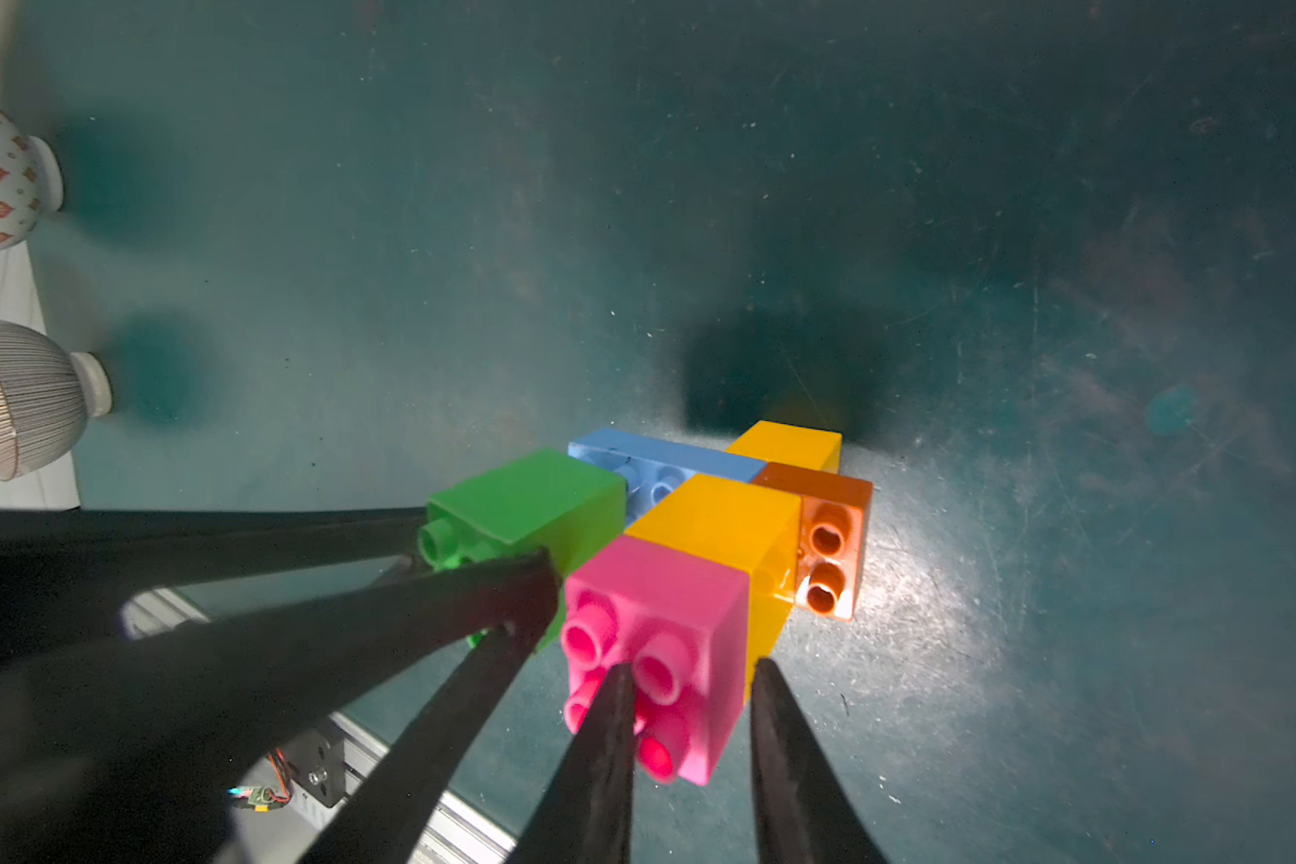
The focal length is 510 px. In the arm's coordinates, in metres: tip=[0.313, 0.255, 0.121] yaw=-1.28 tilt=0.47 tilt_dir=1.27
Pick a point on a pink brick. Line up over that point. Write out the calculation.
Pink brick: pixel (658, 588)
Going straight down, the gripper lands at: (679, 695)
Error right in the image ≈ -0.004 m
Error up in the image ≈ 0.020 m
Image right, in the arm's axes = (cos(yaw), sin(yaw)) = (cos(-1.28), sin(-1.28)) = (0.287, -0.958)
Image up, in the arm's axes = (-sin(yaw), cos(yaw)) = (0.958, 0.287)
Move = error right * image right + error up * image up = -0.004 * (0.287, -0.958) + 0.020 * (0.958, 0.287) = (0.018, 0.010) m
New position = tip + move = (0.313, 0.255) + (0.018, 0.010) = (0.331, 0.265) m
Length of the move = sqrt(0.018^2 + 0.010^2) = 0.021 m
Lined up before moving (within 0.02 m)? 0.021 >= 0.02, so no
